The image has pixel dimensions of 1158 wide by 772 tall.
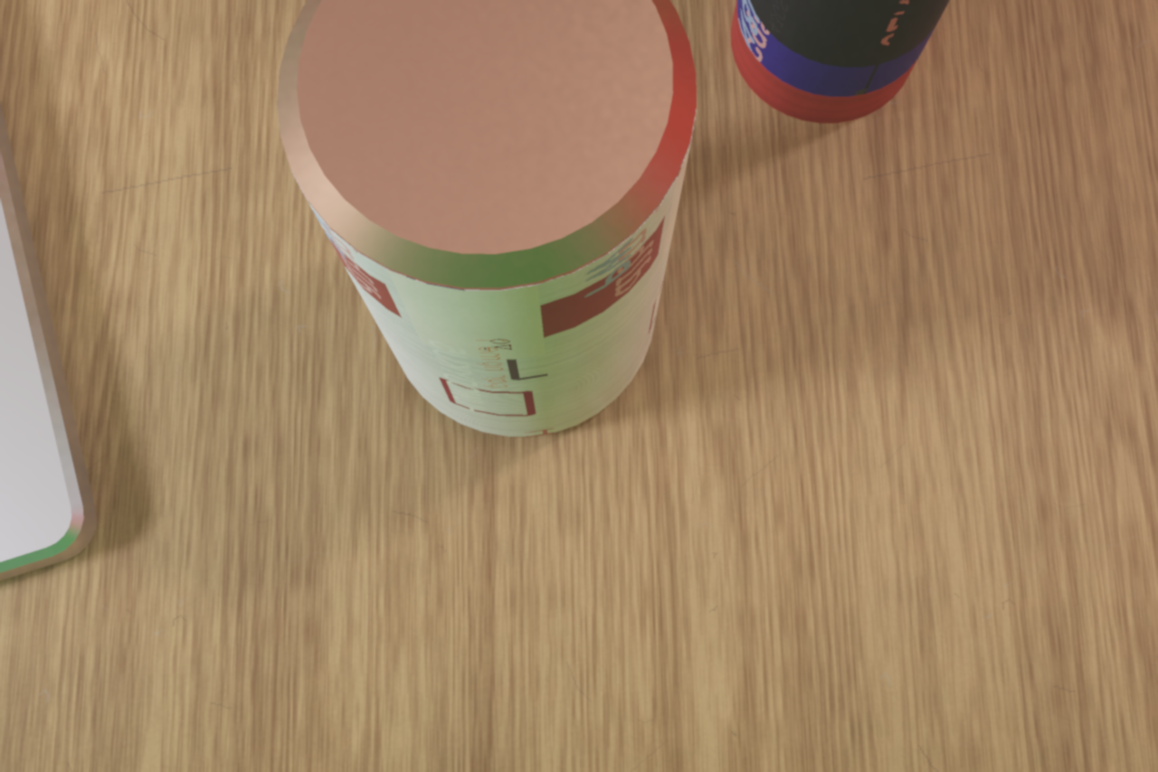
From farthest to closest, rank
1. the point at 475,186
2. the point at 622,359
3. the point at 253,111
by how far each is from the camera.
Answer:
the point at 253,111 > the point at 622,359 > the point at 475,186

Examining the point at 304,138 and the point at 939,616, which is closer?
the point at 304,138

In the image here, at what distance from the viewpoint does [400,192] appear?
7.26 inches

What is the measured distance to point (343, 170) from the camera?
0.185 m

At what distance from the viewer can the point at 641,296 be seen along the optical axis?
0.230 metres

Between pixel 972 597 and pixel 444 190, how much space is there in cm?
17.4

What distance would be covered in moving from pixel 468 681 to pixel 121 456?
0.101 meters

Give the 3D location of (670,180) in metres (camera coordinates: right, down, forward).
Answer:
(0.014, -0.032, 0.189)

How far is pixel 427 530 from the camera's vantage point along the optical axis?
0.295 metres

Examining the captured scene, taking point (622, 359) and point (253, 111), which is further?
point (253, 111)

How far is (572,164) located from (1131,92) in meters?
0.204

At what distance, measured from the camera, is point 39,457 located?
0.287 m

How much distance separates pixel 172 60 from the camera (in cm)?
32.4

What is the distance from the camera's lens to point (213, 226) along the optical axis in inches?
12.33

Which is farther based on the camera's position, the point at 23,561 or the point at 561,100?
the point at 23,561

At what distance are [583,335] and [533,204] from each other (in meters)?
0.044

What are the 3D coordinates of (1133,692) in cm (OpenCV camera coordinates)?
(12.9, 7.1, 28.5)

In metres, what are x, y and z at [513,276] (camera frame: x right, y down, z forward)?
(-0.010, -0.016, 0.184)

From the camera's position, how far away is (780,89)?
1.018ft

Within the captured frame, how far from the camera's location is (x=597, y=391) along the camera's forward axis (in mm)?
274

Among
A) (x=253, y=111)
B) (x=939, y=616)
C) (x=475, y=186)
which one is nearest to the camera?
(x=475, y=186)

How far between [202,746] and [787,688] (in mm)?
136

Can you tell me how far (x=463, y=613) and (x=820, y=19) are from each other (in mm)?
159
